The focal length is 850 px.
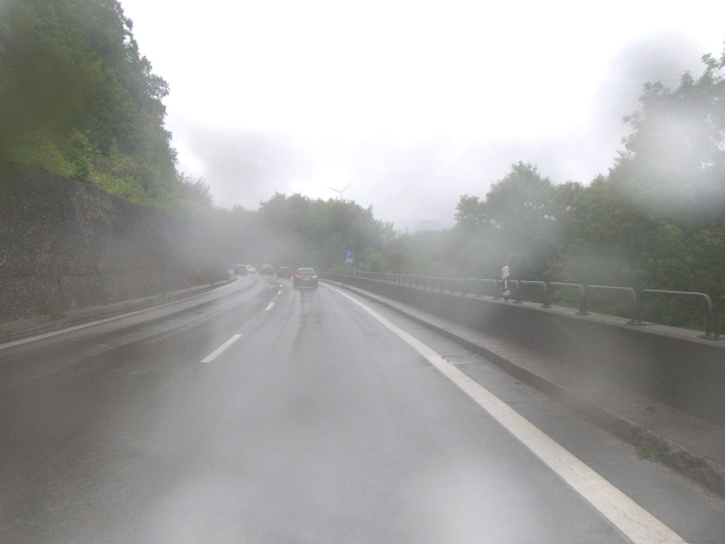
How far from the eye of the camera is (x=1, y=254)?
20324 millimetres

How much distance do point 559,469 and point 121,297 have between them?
27.1 metres

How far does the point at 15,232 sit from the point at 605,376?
1664 cm

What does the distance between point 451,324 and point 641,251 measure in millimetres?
17617

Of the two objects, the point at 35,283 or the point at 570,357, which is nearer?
the point at 570,357

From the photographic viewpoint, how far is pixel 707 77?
30982mm

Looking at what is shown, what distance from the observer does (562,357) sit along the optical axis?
1251 cm

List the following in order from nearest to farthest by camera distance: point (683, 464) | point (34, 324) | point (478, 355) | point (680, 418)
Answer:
point (683, 464) → point (680, 418) → point (478, 355) → point (34, 324)

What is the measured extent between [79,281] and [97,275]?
2.41 m

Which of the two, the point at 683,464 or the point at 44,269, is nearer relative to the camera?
the point at 683,464

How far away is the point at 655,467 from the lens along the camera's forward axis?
6.68 meters

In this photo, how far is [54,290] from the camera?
23.6 m

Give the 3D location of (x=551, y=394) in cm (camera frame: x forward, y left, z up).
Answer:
(1028, -230, -141)

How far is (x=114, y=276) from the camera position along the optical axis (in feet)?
103

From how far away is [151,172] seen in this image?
65030 mm

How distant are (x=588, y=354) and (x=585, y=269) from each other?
46.5 m

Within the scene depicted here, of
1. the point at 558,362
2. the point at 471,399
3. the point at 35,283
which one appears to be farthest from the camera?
the point at 35,283

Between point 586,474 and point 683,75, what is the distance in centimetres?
2695

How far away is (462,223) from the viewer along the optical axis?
63.8 meters

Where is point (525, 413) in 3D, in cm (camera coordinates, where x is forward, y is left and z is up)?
(901, -173, -144)

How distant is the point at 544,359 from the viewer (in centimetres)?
1261

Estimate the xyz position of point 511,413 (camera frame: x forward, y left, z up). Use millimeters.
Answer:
(9111, -1600, -1448)
